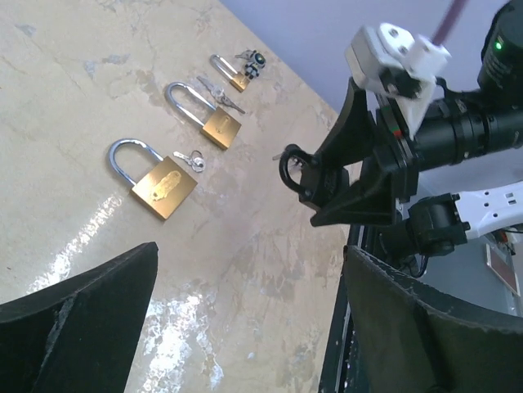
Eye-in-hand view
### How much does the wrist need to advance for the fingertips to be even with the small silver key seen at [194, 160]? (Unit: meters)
0.241 m

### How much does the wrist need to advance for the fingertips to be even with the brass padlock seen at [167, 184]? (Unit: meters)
0.179 m

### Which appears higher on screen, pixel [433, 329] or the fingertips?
the fingertips

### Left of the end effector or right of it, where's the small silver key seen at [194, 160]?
left

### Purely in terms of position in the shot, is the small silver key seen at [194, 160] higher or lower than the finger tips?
higher

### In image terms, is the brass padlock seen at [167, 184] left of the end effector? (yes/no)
yes

